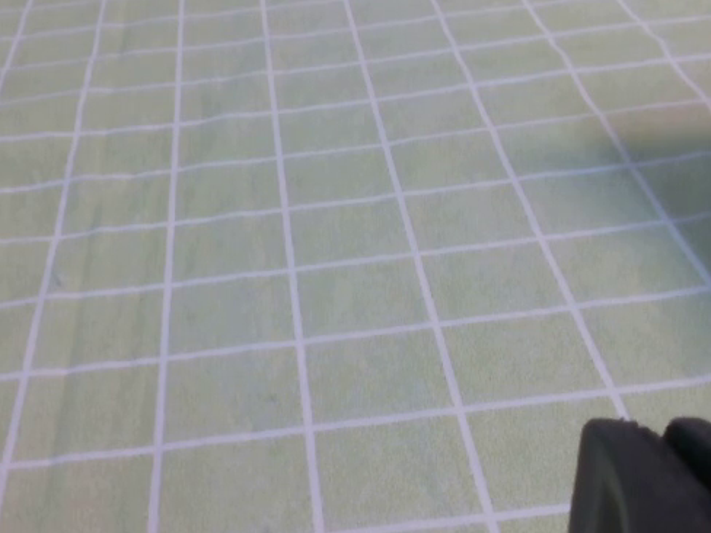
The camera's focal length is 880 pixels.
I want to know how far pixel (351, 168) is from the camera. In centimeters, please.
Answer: about 39.8 centimeters
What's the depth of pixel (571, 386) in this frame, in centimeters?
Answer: about 29.2 centimeters
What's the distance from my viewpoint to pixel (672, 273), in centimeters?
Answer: about 32.9 centimeters
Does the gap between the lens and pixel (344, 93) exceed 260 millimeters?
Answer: yep
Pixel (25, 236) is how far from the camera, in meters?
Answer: about 0.378 meters
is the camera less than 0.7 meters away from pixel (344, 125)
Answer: yep
